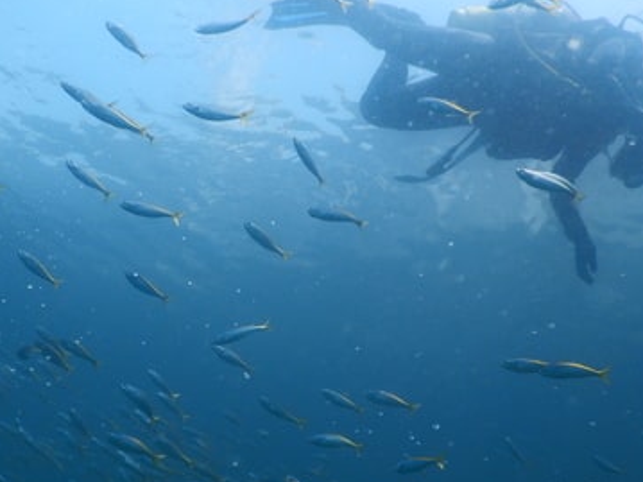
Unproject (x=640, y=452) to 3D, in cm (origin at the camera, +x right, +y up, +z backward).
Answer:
(1183, -790, -2454)

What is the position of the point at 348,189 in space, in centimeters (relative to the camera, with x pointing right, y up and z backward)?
(71, 137, -1819)

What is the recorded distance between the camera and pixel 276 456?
28.3m

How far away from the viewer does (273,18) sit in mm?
9661

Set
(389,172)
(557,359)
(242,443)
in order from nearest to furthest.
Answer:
(389,172)
(557,359)
(242,443)

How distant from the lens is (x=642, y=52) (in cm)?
774

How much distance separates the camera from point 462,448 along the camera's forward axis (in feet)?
85.1

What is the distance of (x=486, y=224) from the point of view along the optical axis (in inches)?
728

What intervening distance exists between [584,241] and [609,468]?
540 centimetres

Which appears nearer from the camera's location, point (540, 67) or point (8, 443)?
point (540, 67)

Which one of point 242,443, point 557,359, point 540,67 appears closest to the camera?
point 540,67

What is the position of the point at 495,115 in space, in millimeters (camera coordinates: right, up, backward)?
(2133, 1524, -8458)

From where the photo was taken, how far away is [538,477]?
26.0 m

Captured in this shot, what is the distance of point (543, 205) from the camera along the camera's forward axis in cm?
1695

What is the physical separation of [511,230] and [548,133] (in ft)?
34.1

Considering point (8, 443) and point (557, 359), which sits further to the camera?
point (8, 443)

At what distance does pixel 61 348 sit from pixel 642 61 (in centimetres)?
848

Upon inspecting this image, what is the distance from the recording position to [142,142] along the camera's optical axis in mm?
19237

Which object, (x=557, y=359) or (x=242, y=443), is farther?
(x=242, y=443)

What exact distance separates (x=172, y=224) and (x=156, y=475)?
951 cm

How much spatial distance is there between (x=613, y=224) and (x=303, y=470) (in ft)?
57.7

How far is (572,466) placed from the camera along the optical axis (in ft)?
83.0

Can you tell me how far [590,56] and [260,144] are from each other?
11.4 meters
